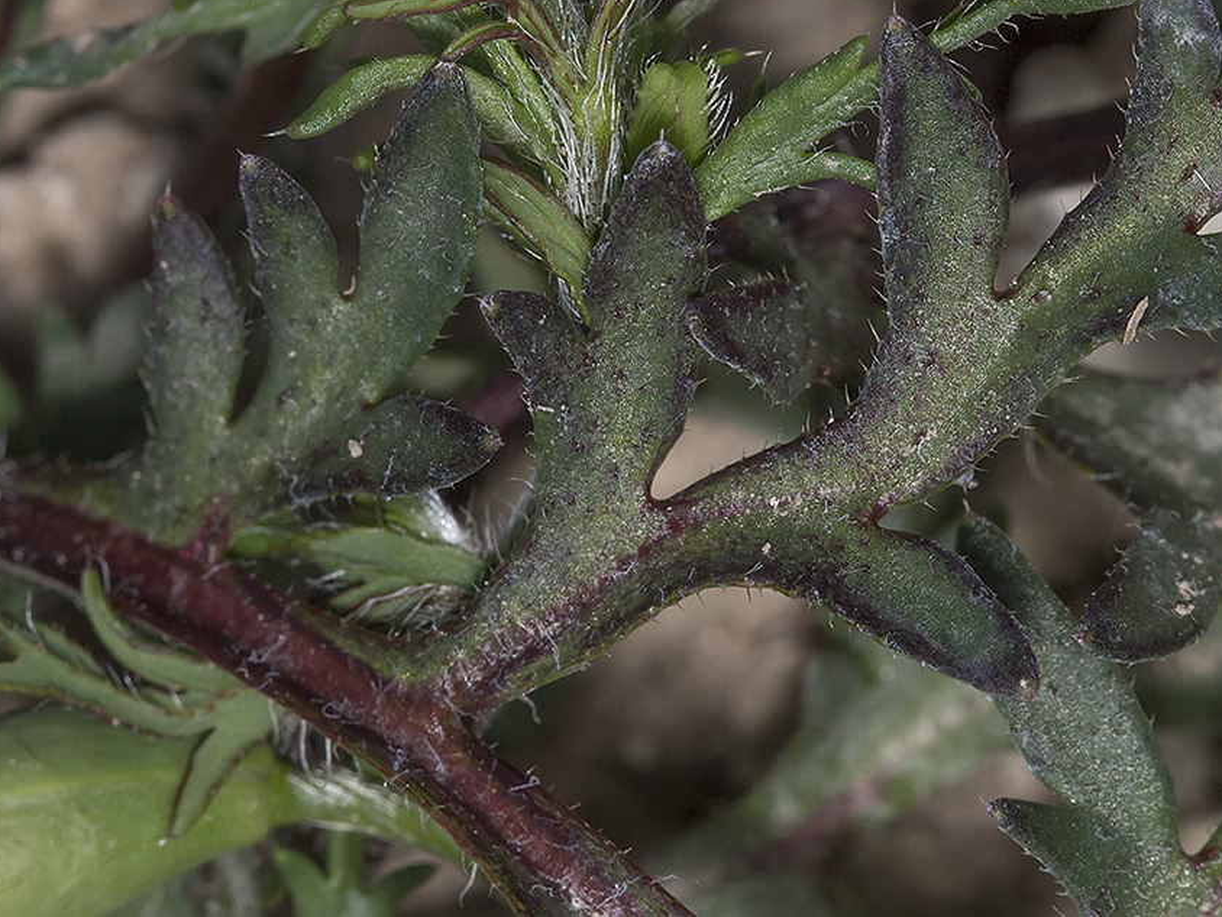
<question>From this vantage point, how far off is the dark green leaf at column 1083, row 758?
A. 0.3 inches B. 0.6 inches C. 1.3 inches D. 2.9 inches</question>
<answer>D</answer>
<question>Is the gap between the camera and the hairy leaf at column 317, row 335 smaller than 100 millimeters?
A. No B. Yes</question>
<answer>B</answer>
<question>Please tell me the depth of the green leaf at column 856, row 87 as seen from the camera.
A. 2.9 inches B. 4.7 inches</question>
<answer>A</answer>
